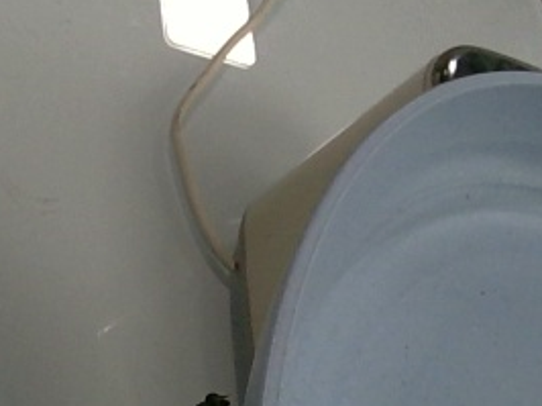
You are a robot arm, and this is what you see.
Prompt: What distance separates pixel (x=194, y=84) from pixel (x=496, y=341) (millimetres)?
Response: approx. 420 mm

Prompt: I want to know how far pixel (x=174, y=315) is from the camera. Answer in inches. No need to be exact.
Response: approx. 18 in

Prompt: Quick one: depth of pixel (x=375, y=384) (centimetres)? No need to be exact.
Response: approx. 13 cm

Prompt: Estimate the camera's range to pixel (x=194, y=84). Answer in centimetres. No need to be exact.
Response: approx. 55 cm

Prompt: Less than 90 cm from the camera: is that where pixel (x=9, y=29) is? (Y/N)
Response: Y

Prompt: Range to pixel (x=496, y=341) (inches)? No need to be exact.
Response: approx. 6 in

